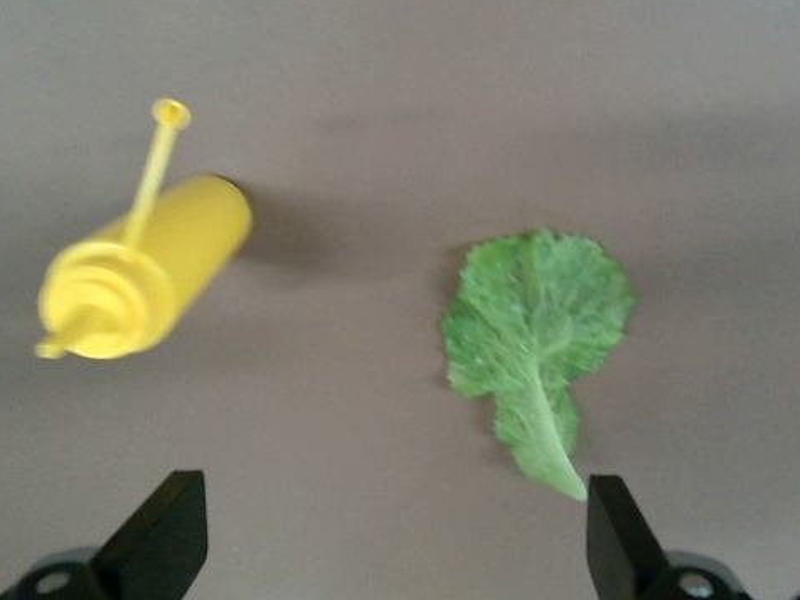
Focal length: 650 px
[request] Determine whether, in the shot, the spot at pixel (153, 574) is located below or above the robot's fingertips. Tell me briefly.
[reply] The spot at pixel (153, 574) appears below the robot's fingertips in the shot.
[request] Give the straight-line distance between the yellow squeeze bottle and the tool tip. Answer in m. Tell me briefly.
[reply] 0.140m away.
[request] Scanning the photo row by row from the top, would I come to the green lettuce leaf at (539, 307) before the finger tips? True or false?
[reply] True.
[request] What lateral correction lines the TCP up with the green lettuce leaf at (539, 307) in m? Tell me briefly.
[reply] Close to 0.070m right.
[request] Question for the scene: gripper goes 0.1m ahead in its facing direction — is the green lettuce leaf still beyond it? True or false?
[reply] true
